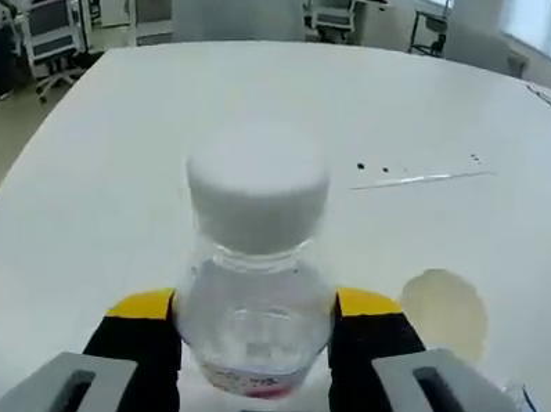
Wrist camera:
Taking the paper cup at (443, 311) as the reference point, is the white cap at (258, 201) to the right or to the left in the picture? Left
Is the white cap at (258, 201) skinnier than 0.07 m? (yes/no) Yes
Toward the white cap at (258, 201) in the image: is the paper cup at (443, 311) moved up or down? Up
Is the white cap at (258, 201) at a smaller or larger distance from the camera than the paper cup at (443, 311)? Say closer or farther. Closer
